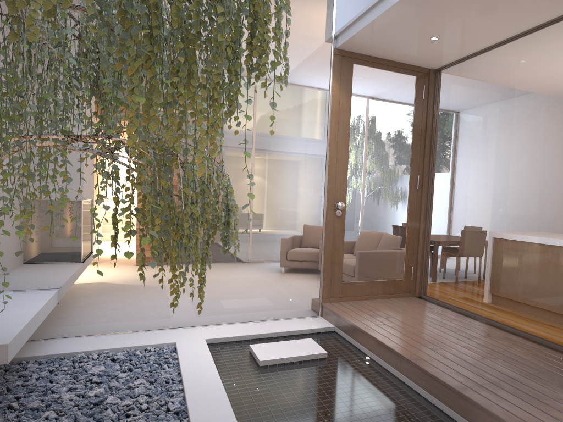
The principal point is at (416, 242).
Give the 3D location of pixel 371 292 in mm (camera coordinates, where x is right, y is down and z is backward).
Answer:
(-407, 523, -4853)

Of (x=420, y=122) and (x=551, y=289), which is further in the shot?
(x=420, y=122)

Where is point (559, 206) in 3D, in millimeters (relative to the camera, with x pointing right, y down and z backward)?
(1095, -262, -3429)

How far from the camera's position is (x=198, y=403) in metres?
2.57

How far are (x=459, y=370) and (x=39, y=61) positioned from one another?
247 cm

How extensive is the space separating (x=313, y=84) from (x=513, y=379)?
3.20 meters

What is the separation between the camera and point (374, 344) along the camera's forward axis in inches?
139

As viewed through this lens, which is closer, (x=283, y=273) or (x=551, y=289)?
(x=551, y=289)

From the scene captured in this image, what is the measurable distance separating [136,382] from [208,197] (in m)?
1.54

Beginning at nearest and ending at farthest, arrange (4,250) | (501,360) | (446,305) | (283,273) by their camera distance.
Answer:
(501,360), (4,250), (283,273), (446,305)

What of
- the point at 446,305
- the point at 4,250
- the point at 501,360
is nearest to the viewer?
the point at 501,360

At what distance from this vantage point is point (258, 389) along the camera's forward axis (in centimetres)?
292

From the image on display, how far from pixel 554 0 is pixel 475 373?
2.56 meters

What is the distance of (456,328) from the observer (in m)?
3.87

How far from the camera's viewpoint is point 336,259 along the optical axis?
4620mm

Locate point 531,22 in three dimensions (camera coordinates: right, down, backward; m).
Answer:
(0.90, -1.70, -3.58)

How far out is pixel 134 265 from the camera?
377 centimetres

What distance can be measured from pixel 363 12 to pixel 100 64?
2205 mm

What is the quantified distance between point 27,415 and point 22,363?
0.96 metres

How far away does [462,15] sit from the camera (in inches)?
138

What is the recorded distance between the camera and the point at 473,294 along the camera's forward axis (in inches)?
170

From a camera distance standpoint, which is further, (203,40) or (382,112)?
(382,112)

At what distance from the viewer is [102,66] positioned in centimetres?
217
